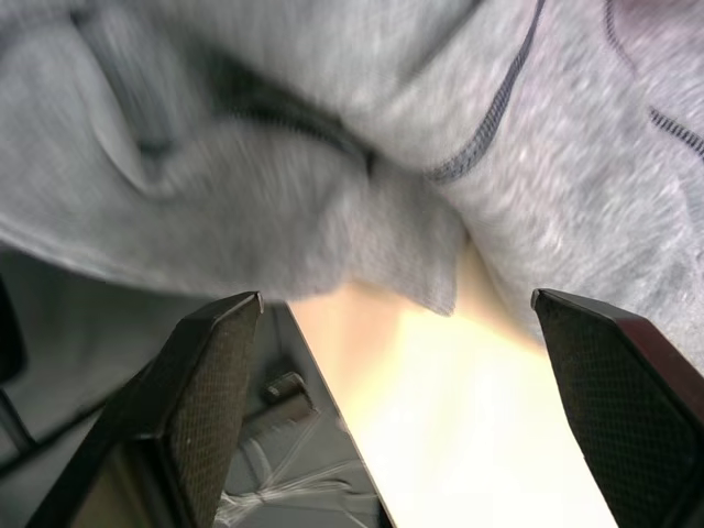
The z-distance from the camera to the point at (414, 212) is 135 mm.
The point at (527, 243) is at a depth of 115 mm.
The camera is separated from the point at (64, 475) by 53 mm.
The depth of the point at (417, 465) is 195 mm.
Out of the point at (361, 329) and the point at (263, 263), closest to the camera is the point at (263, 263).
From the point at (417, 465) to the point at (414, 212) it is 124 mm.
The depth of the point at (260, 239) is 118 mm.
